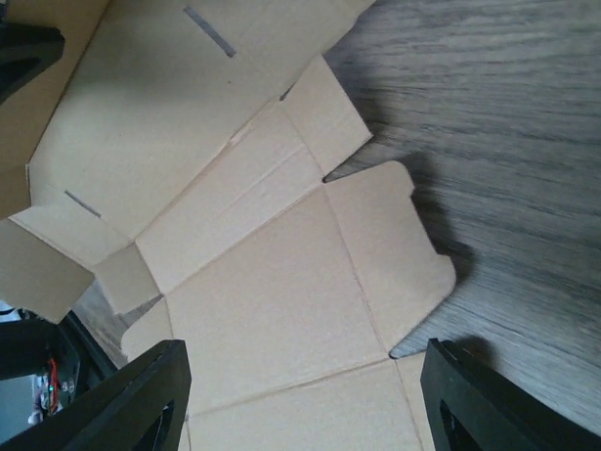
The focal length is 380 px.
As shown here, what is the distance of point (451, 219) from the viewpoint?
0.156 metres

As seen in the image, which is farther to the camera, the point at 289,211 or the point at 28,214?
the point at 28,214

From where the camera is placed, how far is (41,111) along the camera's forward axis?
221 millimetres

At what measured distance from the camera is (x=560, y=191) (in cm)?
13.2

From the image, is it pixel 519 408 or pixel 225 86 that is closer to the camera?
pixel 519 408

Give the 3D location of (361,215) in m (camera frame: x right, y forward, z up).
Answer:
(0.029, 0.185, 0.005)

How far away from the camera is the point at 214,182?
256 millimetres

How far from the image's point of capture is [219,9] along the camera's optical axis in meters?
0.184

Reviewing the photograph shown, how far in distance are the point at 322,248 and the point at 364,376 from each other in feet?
0.211

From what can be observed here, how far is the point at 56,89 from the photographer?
0.701ft

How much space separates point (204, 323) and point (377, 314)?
0.448 feet

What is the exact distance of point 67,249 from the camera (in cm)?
31.4

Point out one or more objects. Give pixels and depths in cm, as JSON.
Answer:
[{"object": "creased paper box", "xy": [273, 284], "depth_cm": 22.1}]

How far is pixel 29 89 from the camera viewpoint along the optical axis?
199mm

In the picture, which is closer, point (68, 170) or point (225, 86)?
point (225, 86)

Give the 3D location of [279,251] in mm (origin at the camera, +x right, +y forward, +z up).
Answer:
(-12, 219, -15)

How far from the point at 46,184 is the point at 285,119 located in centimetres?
18.3

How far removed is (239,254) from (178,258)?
0.226 feet
